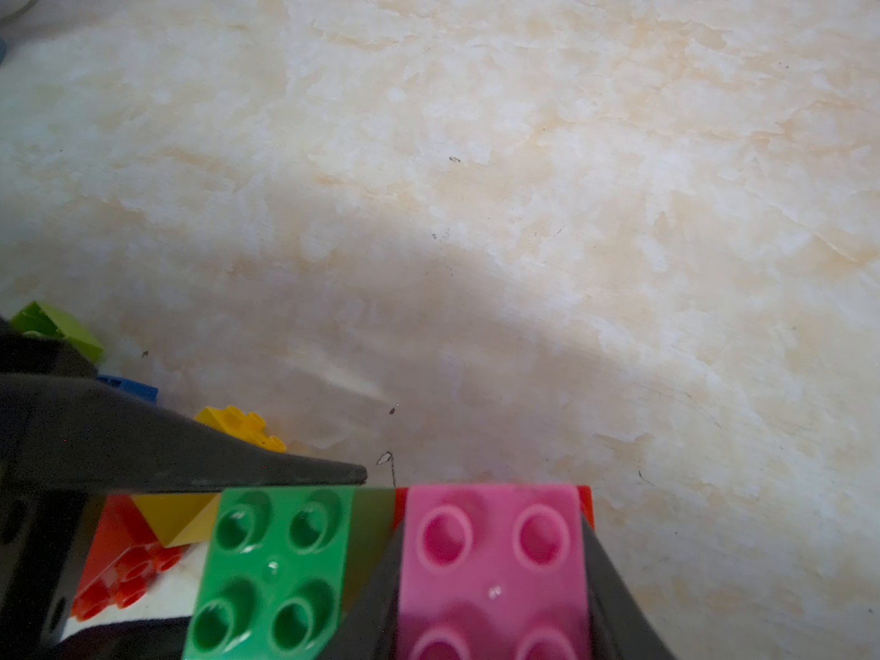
### How far are the pincers' tips from the pink brick at [494, 589] (centimeters)? No need to be exact. Answer in JSON.
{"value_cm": 3}

